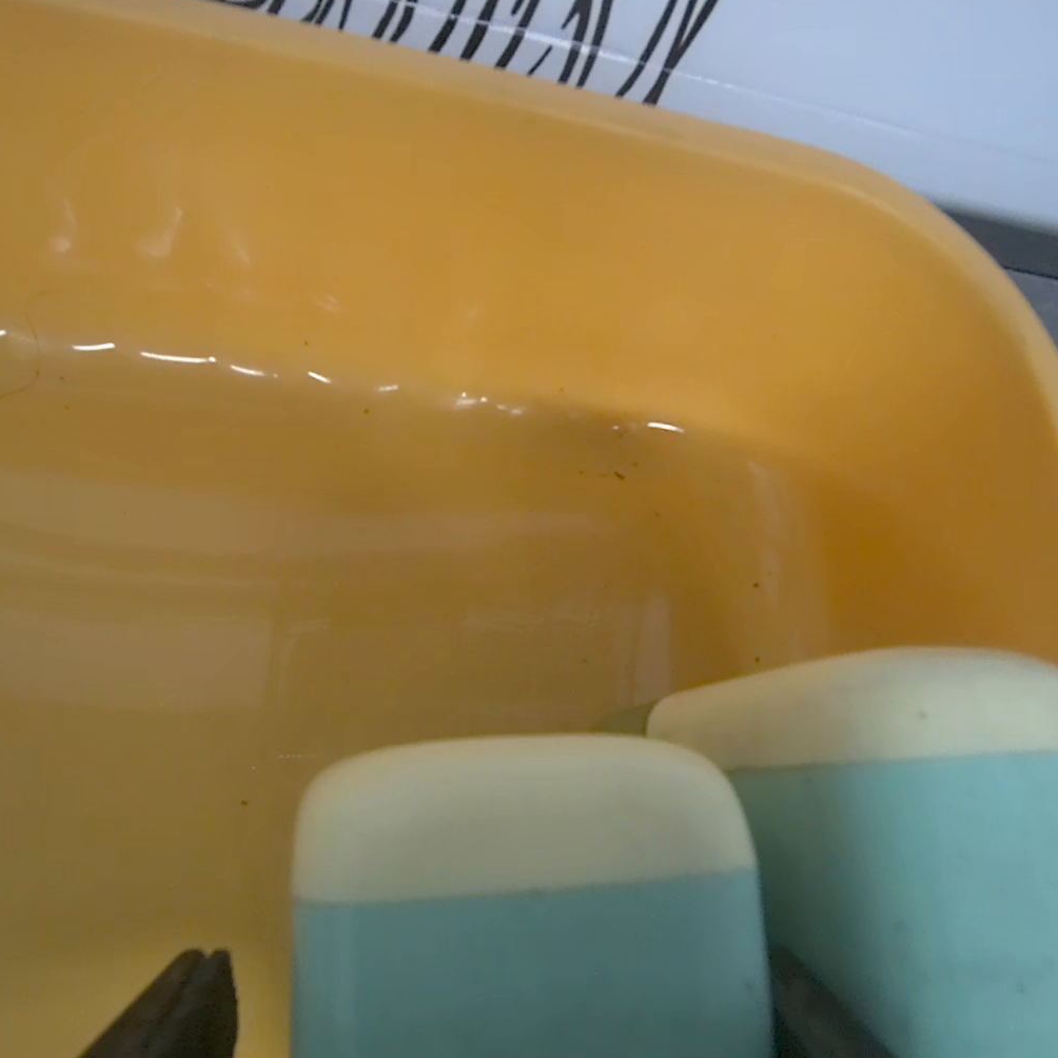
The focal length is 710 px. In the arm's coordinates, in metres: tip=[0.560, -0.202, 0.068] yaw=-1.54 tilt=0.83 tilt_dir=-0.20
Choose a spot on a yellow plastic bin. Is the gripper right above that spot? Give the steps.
Yellow plastic bin: pixel (130, 402)
Spot straight below the gripper: (478, 977)
Gap right in the picture ≈ -0.068 m
Gap up in the picture ≈ 0.104 m
Picture right, in the arm's axes = (cos(yaw), sin(yaw)) = (cos(-1.54), sin(-1.54)) = (0.031, -1.000)
Picture up, in the arm's axes = (-sin(yaw), cos(yaw)) = (1.000, 0.031)
Move = gap right · picture right + gap up · picture up = -0.068 · (0.031, -1.000) + 0.104 · (1.000, 0.031) = (0.102, 0.071) m
Target = tip + move = (0.560, -0.202) + (0.102, 0.071) = (0.662, -0.131) m
Distance to move = √(0.102² + 0.071²) = 0.124 m
Lined up (within 0.02 m)? 0.124 ≥ 0.02, so no
